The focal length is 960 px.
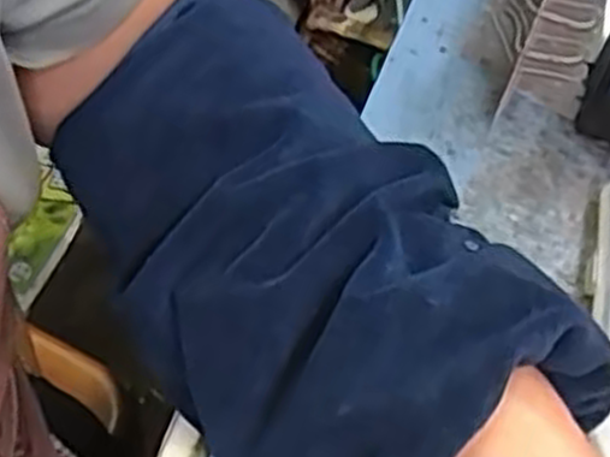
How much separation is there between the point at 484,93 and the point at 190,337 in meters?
0.190

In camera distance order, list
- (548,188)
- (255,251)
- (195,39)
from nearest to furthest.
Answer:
(255,251)
(195,39)
(548,188)

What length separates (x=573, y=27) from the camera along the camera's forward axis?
1.244 ft

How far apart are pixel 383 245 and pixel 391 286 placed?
0.055 feet

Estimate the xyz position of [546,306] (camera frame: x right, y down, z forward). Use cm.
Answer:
(6.5, 2.1, 26.3)

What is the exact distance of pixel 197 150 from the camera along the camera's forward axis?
0.318m

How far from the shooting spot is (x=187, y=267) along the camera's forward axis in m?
0.318

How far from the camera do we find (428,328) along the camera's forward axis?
0.870 feet

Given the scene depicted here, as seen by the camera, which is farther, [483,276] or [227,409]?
[227,409]

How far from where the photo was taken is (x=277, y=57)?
13.62 inches

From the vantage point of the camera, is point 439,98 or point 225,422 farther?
point 439,98

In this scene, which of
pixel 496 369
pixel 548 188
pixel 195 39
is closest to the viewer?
pixel 496 369

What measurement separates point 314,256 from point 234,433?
0.206 feet

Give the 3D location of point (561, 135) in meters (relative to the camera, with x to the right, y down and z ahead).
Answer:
(0.111, -0.041, 0.422)

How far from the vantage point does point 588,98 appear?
406 mm

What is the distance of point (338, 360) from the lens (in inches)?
10.52

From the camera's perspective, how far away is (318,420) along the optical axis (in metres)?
0.268

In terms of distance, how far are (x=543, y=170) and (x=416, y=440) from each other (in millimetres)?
195

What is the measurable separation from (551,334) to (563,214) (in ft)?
0.517

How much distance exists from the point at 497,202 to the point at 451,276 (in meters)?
0.129

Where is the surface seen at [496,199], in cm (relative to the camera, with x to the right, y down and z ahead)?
(7.9, -1.2, 40.1)

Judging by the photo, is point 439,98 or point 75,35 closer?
point 75,35

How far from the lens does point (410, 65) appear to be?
43.9 centimetres
